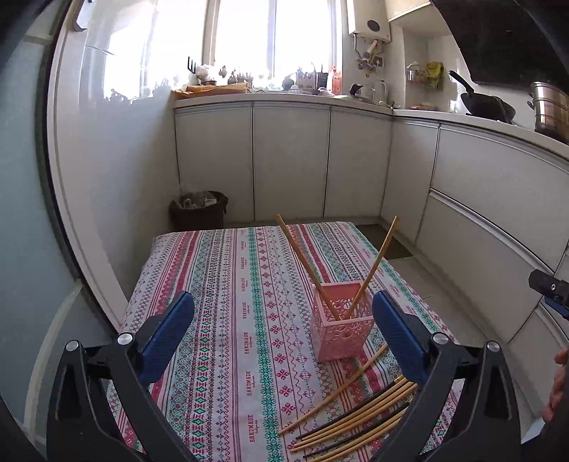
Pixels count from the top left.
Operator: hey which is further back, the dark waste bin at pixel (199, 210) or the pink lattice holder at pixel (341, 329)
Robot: The dark waste bin
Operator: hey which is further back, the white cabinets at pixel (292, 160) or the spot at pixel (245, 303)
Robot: The white cabinets at pixel (292, 160)
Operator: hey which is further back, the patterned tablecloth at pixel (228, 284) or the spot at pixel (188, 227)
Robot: The spot at pixel (188, 227)
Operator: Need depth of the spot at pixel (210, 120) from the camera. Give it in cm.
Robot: 91.0 cm
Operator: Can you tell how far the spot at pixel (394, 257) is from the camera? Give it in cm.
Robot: 104.7 cm
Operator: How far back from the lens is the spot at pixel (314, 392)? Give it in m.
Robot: 0.233 m
